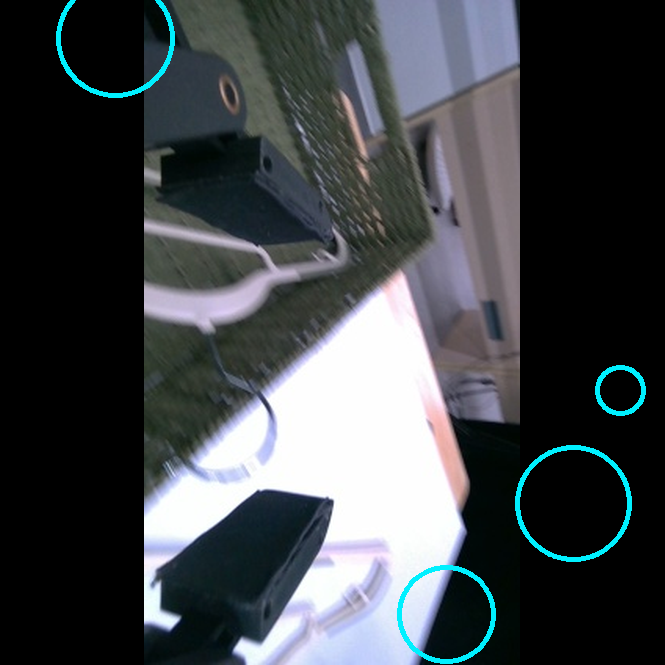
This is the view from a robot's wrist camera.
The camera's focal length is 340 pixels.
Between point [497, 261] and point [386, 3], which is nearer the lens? Point [386, 3]
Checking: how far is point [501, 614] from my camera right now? 35.4 inches
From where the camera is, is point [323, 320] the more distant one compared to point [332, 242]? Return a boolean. False
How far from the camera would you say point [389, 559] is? 18.8 inches
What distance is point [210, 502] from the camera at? 11.1 inches
